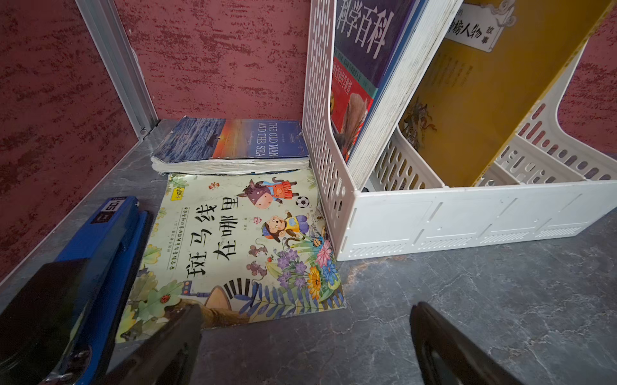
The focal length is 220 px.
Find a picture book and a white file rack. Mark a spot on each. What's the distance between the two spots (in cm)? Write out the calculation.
Picture book: pixel (238, 255), depth ≈ 21.7 cm
White file rack: pixel (547, 189), depth ≈ 20.0 cm
Offset in the image plane ≈ 29.9 cm
Depth offset = 21.7 - 20.0 = 1.7 cm
Distance = √(offset in the image plane² + depth offset²) = √(29.9² + 1.7²) = 29.9 cm
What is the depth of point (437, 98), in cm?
20.7
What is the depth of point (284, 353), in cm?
16.8
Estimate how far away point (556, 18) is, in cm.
12.7
